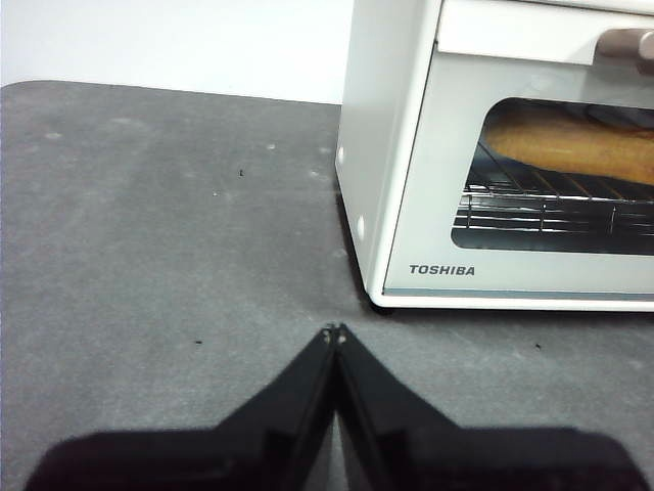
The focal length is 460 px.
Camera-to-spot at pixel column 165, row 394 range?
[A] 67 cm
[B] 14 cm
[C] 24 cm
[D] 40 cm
[C] 24 cm
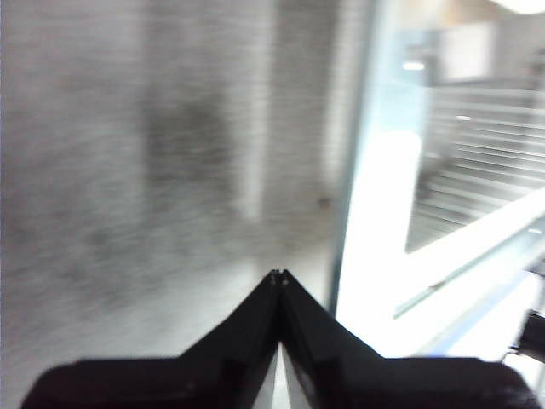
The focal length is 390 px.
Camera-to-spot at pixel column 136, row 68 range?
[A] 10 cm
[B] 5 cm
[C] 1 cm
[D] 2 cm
[A] 10 cm
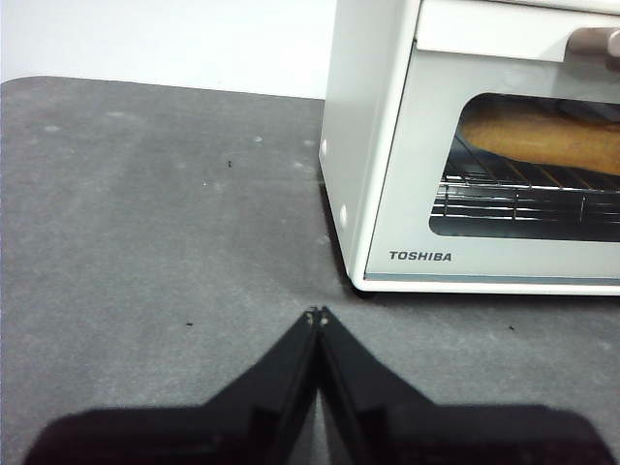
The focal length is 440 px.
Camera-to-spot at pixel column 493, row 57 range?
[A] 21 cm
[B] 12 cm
[A] 21 cm
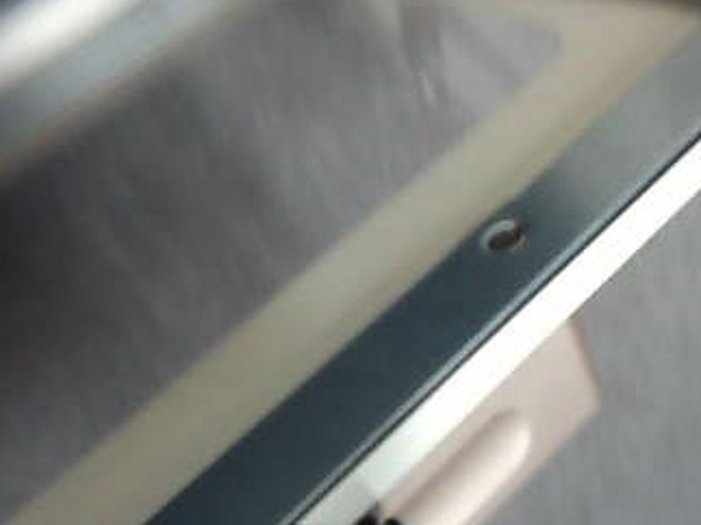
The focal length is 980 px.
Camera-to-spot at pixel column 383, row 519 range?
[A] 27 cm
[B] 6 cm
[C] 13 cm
[C] 13 cm
